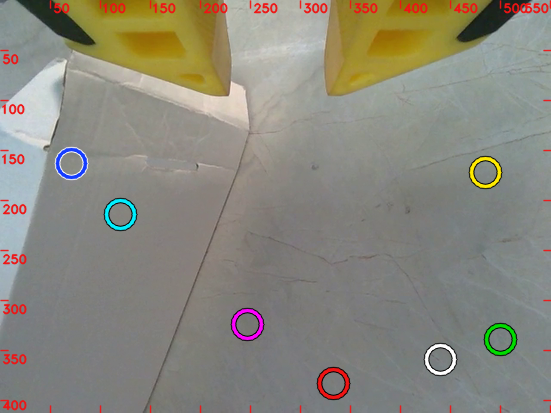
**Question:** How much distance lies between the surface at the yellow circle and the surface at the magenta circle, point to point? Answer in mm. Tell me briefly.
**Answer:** Approximately 174 mm.

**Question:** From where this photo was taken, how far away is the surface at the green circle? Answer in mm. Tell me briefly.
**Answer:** 175 mm from the camera.

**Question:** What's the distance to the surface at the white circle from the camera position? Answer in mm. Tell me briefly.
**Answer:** 186 mm from the camera.

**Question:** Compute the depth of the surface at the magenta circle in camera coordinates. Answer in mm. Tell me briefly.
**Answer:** Estimated at 234 mm.

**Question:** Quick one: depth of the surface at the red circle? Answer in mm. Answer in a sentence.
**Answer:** The camera is 211 mm from the surface at the red circle.

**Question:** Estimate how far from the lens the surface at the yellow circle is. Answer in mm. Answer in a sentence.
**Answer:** The surface at the yellow circle sits about 175 mm away.

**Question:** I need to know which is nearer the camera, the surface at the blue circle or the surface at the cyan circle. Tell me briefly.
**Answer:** Looks like the surface at the blue circle.

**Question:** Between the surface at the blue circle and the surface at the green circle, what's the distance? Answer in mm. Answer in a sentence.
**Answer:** It's about 216 mm.

